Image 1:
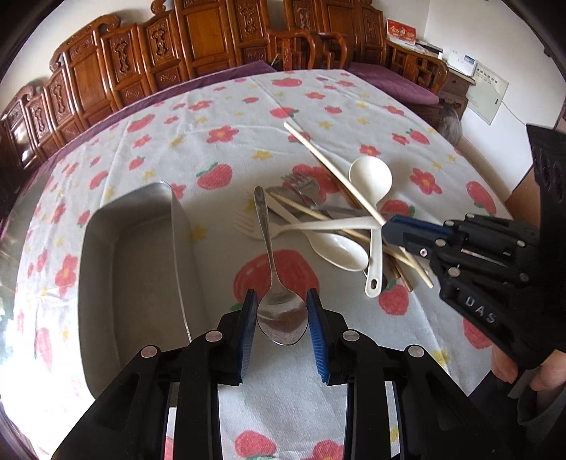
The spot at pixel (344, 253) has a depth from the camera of 8.0in.
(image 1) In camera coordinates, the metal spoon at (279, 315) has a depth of 5.3in.
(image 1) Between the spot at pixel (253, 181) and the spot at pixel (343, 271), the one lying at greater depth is the spot at pixel (253, 181).
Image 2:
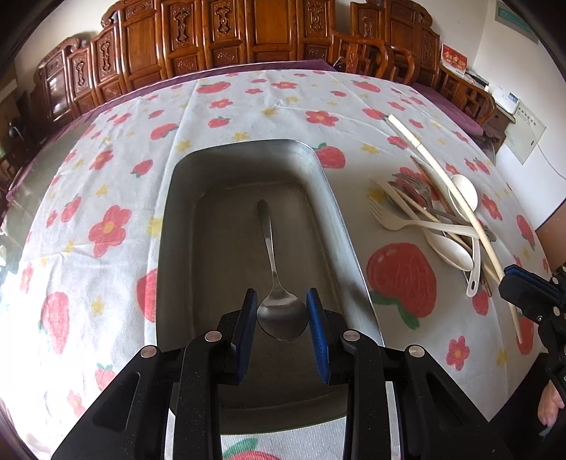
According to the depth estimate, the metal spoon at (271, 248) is 7.1in from the camera.
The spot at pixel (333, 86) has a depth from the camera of 15.7in.
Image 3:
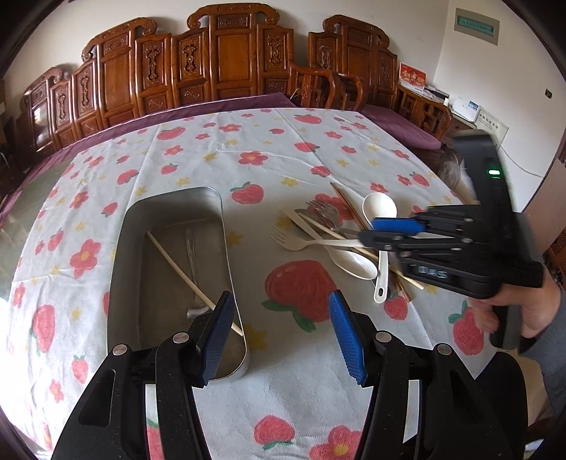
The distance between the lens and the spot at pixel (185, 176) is 13.5in.
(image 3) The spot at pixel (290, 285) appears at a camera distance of 9.1in.
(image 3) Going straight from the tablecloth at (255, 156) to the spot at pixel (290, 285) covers 10.6in.
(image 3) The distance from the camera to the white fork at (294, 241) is 10.6in.
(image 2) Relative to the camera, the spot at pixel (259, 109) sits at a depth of 12.4in.
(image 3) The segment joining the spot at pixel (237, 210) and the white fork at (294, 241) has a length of 3.7in.
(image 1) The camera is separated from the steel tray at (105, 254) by 7.7in.
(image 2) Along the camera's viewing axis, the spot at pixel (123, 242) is 7.2in out.
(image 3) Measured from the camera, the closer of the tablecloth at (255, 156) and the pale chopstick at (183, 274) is the pale chopstick.
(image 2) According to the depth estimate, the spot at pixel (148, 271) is 6.7in from the camera.
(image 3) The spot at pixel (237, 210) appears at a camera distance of 11.7in.
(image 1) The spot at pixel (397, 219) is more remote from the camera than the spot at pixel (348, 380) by 3.2in.
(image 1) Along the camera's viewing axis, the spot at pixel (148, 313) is 7.0in out.
